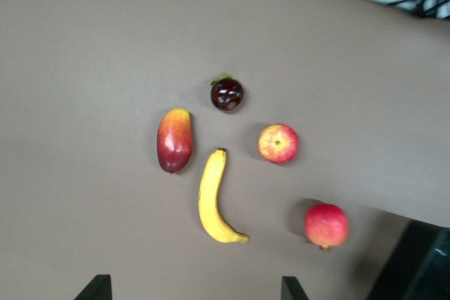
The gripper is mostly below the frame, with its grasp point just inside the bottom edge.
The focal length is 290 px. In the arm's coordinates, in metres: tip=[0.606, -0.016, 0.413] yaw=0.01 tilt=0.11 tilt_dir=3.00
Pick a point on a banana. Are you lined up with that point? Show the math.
Banana: pixel (214, 196)
Spot straight below the gripper: (231, 197)
Error right in the picture ≈ -0.031 m
Error up in the picture ≈ 0.005 m
Picture right, in the arm's axes = (cos(yaw), sin(yaw)) = (cos(0.01), sin(0.01)) = (1.000, 0.010)
Picture up, in the arm's axes = (-sin(yaw), cos(yaw)) = (-0.010, 1.000)
Move = error right × picture right + error up × picture up = -0.031 × (1.000, 0.010) + 0.005 × (-0.010, 1.000) = (-0.031, 0.005) m
Target = tip + move = (0.606, -0.016) + (-0.031, 0.005) = (0.575, -0.011) m
Distance to move = √((-0.031)² + 0.005²) = 0.031 m
Lined up (within 0.02 m)? 0.031 ≥ 0.02, so no
